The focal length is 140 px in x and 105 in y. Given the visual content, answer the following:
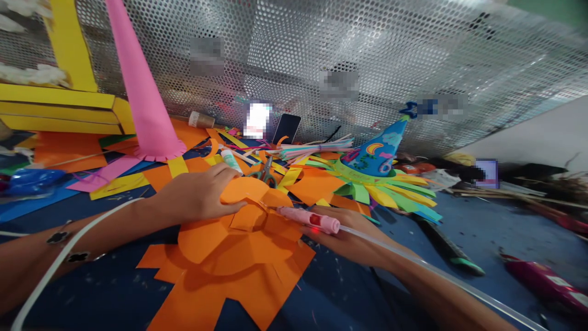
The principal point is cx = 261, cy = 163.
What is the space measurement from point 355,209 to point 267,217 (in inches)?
9.01

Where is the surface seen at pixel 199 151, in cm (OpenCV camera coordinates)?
(-17.8, -4.4, 40.9)

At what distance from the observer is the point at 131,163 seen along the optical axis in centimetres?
32.2

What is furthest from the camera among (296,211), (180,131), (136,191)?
(180,131)

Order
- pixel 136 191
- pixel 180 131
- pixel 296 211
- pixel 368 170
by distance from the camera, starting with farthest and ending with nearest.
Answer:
pixel 180 131, pixel 368 170, pixel 136 191, pixel 296 211

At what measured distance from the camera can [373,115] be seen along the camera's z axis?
1.151 metres

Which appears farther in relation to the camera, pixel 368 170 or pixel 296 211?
pixel 368 170

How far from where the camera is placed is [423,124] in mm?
617

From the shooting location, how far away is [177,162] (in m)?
0.351

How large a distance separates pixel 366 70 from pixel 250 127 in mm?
1180

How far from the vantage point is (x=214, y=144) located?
40.3 centimetres

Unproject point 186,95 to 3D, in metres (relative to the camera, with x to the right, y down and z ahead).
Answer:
(-0.608, -0.719, 1.150)

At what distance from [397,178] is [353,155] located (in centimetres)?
16.4

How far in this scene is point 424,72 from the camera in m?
1.088

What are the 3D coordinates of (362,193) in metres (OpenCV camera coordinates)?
(0.229, 0.092, 0.324)

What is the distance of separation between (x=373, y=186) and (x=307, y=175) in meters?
0.173

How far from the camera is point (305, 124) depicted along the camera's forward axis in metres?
1.213

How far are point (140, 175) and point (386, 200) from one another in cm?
52.9

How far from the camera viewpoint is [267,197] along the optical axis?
0.307 metres

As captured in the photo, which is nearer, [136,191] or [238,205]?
[238,205]

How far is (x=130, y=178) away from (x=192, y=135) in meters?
0.234

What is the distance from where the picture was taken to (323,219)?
0.199 m

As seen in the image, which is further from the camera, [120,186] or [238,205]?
[120,186]
